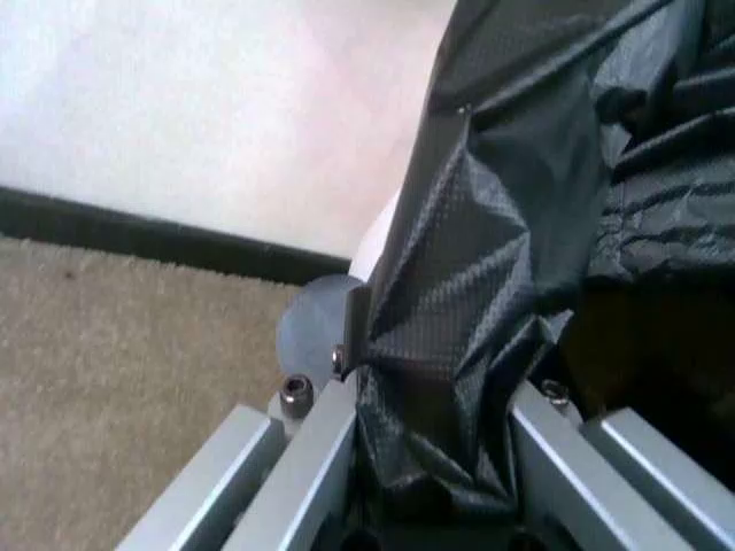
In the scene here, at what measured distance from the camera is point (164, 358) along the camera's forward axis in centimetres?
41.1

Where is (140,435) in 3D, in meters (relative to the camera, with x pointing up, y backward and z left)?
(-0.118, -0.366, 0.223)

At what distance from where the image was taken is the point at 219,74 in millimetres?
344

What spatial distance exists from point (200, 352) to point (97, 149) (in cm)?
19.0

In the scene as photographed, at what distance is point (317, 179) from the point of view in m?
0.444

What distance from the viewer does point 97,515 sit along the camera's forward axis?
1.056 ft

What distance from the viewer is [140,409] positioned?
1.240ft

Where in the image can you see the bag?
(494,287)

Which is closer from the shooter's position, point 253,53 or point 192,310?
point 253,53

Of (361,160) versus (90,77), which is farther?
(361,160)

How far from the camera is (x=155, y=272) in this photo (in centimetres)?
45.2

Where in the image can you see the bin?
[373,246]

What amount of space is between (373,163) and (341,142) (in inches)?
1.88

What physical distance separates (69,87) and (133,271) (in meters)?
0.168

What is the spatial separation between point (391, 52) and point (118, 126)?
26.9 cm

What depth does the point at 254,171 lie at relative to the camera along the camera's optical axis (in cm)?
41.8

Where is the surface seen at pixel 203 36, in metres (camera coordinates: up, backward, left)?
(0.158, -0.322, 0.140)

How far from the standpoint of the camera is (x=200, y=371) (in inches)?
16.71
